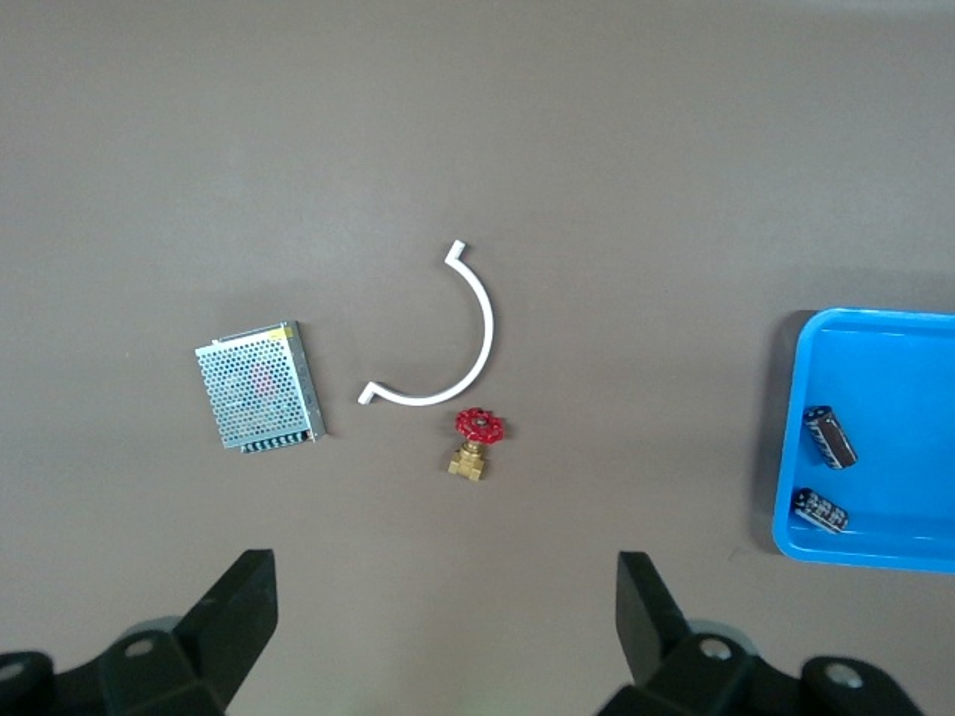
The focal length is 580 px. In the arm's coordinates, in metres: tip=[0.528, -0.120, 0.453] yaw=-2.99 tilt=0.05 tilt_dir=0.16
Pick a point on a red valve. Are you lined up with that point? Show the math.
Red valve: at (475, 424)
Where the gripper would land: (495, 384)
Gap right in the picture ≈ -0.021 m
Gap up in the picture ≈ -0.037 m
Picture right, in the arm's axes = (cos(yaw), sin(yaw)) = (cos(-2.99), sin(-2.99)) = (-0.989, -0.151)
Picture up, in the arm's axes = (-sin(yaw), cos(yaw)) = (0.151, -0.989)
Move = gap right × picture right + gap up × picture up = -0.021 × (-0.989, -0.151) + (-0.037) × (0.151, -0.989) = (0.015, 0.040) m
Goal = tip + move = (0.528, -0.120) + (0.015, 0.040) = (0.543, -0.080) m
Distance to move = √(0.015² + 0.040²) = 0.043 m
Lined up (within 0.02 m)? 0.043 ≥ 0.02, so no
